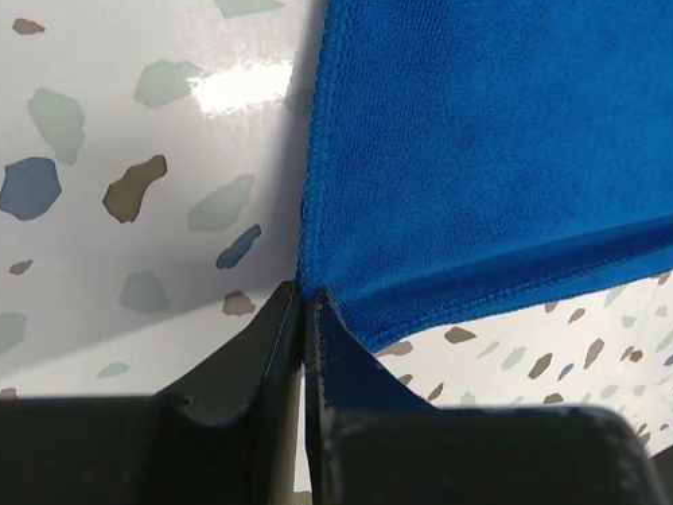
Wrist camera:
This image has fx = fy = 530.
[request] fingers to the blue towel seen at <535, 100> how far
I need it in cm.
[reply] That's about 9.3 cm.
